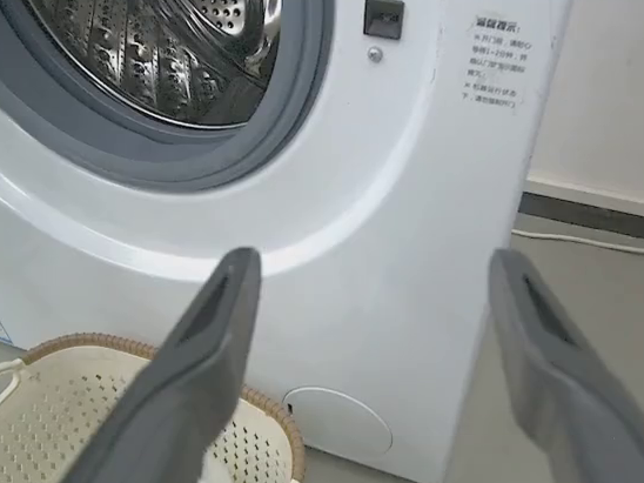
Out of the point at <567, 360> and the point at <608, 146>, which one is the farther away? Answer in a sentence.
I think the point at <608, 146>.
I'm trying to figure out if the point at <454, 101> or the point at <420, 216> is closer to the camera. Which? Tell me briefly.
The point at <454, 101>.
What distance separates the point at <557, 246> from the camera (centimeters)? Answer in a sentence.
It's roughly 89.5 centimeters from the lens.
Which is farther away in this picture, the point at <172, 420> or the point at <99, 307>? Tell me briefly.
Farther: the point at <99, 307>
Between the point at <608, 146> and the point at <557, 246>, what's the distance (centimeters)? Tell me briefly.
About 17.1 centimeters.
